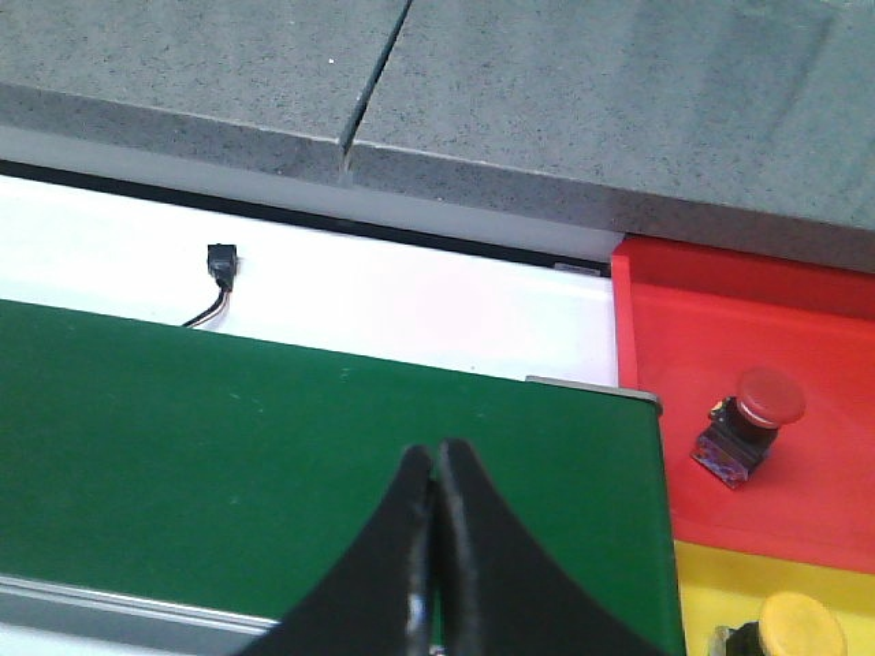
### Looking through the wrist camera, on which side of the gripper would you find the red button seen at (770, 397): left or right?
Right

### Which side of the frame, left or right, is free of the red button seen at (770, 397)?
Left

